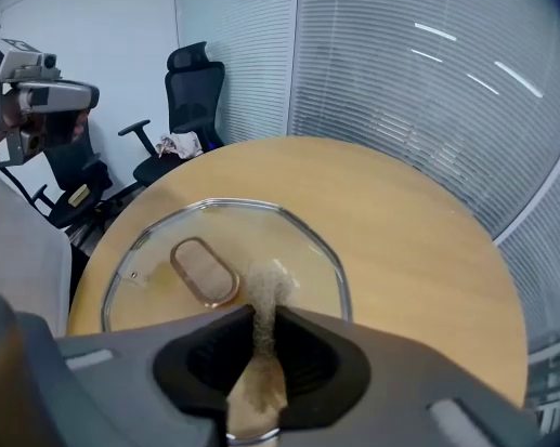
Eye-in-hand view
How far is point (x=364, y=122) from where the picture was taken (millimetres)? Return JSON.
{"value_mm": 576}
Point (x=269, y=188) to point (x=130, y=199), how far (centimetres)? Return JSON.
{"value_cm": 174.7}
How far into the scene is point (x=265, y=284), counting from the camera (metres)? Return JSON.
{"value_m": 0.111}
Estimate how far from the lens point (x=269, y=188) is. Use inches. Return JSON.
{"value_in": 12.5}
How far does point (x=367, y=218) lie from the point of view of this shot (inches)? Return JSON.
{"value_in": 11.5}
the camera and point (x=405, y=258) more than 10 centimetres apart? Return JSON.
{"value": true}
